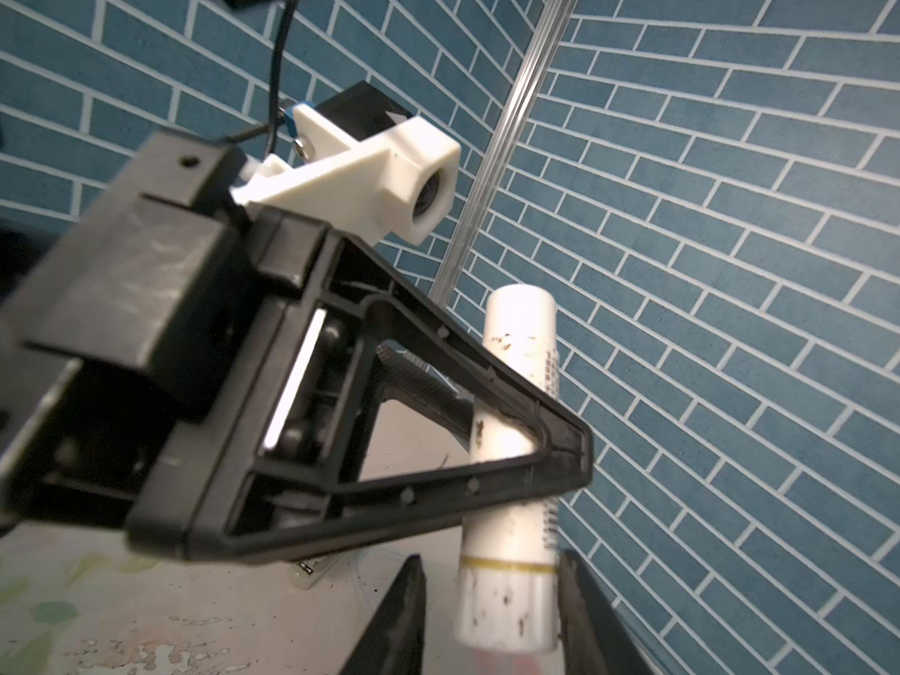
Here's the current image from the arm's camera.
<question>Camera distance of the white glue stick?</question>
<answer>I'd estimate 8.4 cm.</answer>
<question>Which way is the white glue stick from the fingertips, left or right, and how far?</question>
<answer>About 0.6 cm right.</answer>
